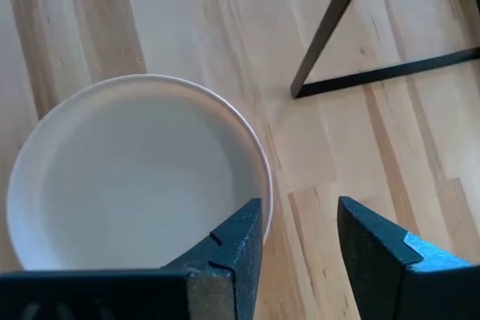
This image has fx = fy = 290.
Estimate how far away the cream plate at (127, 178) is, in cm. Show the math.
Physical size ≈ 18.8 cm
Edge pixels: (11, 175), (270, 166)
Size in the image = sqrt((270 - 11)^2 + (175 - 166)^2) = 259 px
Distance from the camera = focal length * physical size / size in the image = 290 * 18.8 / 259 = 21.1 cm
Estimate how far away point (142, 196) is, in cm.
23.0
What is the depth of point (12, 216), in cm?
20.5
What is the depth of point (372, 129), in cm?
26.0
